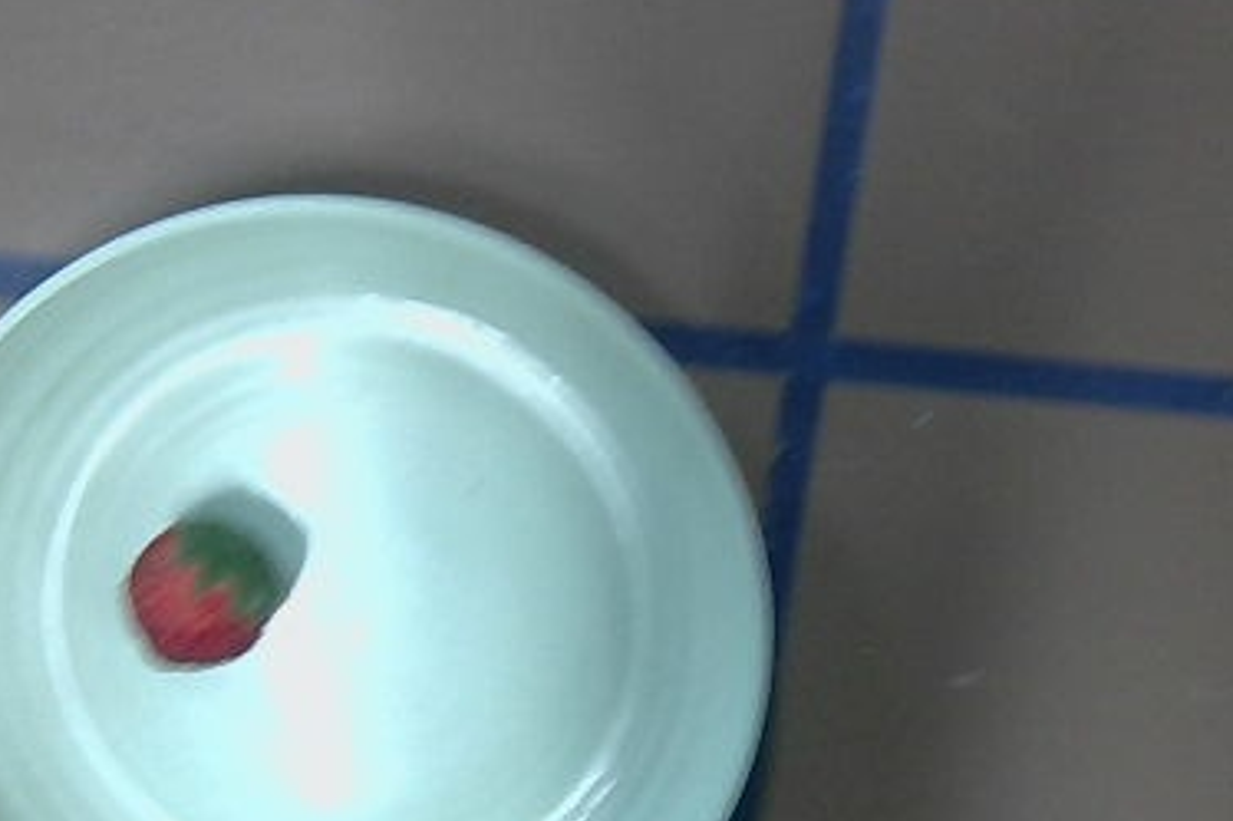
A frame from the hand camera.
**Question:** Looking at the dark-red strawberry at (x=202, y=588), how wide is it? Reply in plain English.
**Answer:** That'd be about 3.0 centimeters.

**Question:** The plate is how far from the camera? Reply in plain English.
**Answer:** Depth: 37.2 centimeters.

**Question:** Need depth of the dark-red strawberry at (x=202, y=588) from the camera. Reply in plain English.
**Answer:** Around 33.0 centimeters.

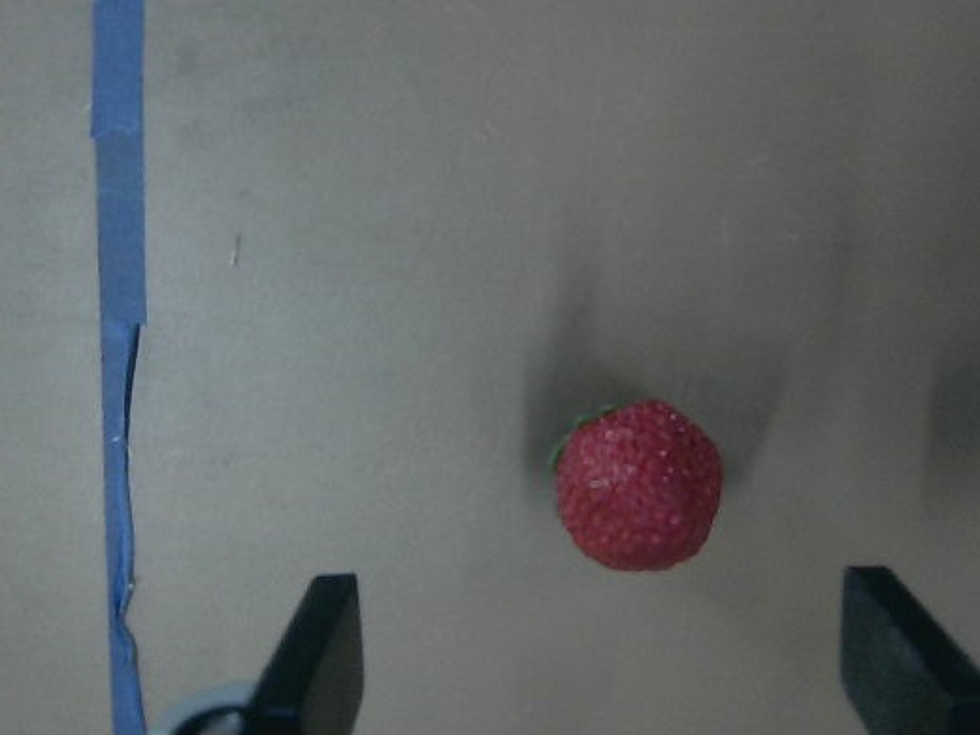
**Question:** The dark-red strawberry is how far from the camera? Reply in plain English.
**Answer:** Depth: 15.7 centimeters.

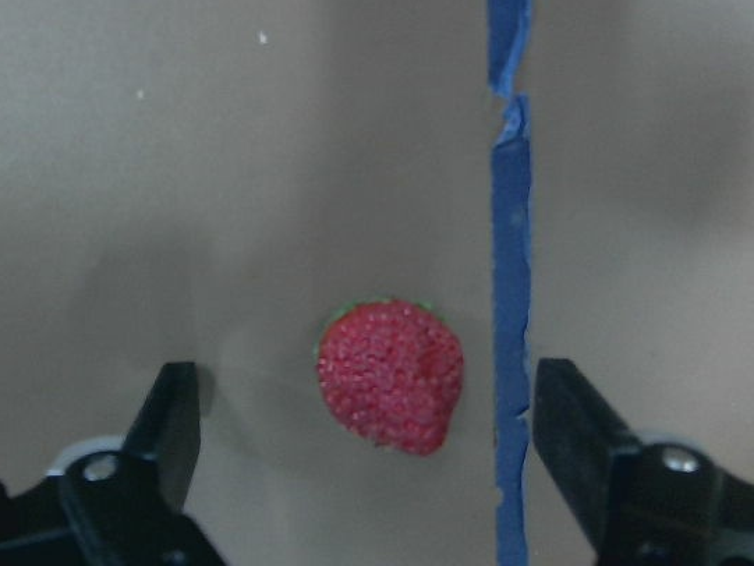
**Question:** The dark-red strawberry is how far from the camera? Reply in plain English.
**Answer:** Depth: 14.0 centimeters.

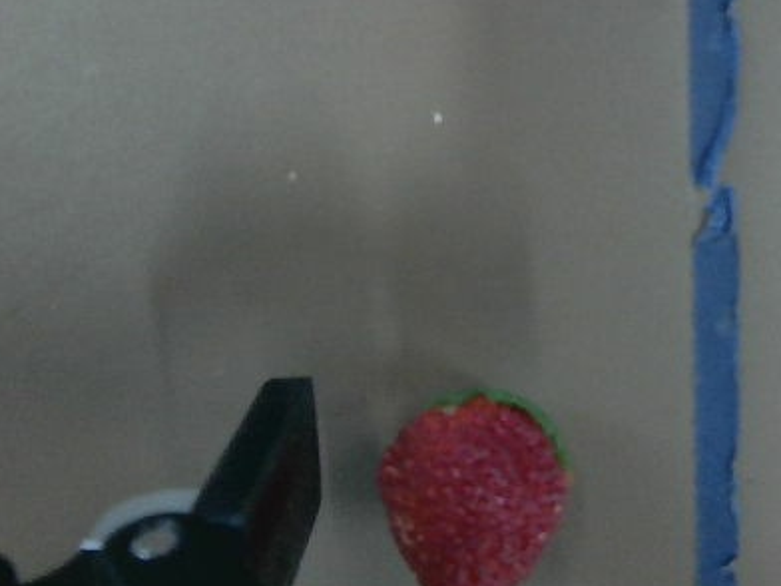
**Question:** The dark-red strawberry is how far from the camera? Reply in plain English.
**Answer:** Depth: 15.4 centimeters.

